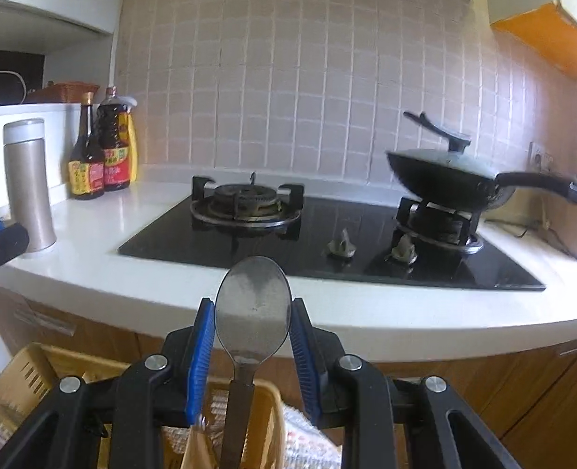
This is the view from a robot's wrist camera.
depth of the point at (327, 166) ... 80 cm.
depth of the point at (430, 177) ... 46 cm.
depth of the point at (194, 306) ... 27 cm.
